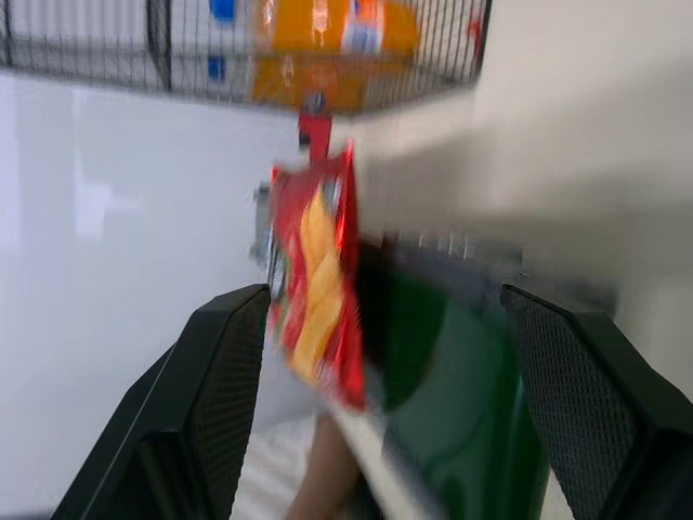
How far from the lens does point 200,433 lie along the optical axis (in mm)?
62

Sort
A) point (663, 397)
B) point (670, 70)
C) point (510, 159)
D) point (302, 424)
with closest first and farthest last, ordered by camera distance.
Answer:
point (663, 397), point (670, 70), point (510, 159), point (302, 424)

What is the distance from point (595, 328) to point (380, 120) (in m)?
0.361

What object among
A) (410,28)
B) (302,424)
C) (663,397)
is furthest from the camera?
(302,424)

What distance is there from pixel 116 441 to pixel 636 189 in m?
0.197

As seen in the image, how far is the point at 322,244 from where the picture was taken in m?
0.218

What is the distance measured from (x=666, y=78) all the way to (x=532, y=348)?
143 millimetres

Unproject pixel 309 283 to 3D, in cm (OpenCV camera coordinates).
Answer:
(-2.0, 1.2, 23.6)

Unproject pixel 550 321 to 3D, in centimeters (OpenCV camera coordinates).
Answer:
(3.9, 1.1, 8.1)

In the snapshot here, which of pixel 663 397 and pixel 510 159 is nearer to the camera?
pixel 663 397

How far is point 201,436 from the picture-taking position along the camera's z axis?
0.062 meters

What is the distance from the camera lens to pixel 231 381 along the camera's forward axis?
0.074 meters

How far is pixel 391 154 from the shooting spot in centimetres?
38.4

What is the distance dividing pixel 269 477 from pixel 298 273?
572 millimetres

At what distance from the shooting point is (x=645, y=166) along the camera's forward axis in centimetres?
17.0

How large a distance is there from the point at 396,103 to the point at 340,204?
0.215 meters

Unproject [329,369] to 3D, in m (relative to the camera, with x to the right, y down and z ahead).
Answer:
(-0.009, 0.055, 0.218)

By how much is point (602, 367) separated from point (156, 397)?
2.68 inches

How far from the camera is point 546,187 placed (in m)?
0.218

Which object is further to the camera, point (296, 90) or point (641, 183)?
point (296, 90)

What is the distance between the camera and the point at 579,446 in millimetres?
71

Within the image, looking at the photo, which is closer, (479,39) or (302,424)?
(479,39)

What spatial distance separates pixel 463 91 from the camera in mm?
285
